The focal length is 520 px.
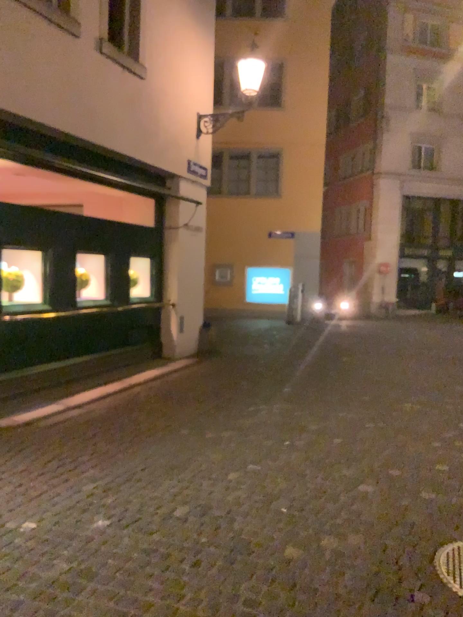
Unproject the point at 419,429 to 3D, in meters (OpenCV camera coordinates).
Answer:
(1.79, 1.21, 4.93)

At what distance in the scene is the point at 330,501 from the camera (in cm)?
344

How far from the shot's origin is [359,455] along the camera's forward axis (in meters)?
4.28

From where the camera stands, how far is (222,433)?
4867mm

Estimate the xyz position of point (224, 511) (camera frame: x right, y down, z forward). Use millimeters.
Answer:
(-39, 1320, 3283)

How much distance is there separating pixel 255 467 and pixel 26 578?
187 centimetres

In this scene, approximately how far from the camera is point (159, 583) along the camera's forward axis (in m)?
2.53

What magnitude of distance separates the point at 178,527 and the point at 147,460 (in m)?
1.19

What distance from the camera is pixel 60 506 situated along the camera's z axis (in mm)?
3369

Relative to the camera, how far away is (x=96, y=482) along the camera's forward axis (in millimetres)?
3760

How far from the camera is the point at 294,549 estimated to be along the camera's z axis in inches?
112

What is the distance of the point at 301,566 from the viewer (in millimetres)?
2689

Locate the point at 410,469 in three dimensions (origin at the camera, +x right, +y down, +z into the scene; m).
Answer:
(1.38, 1.29, 4.00)

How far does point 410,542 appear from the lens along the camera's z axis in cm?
297
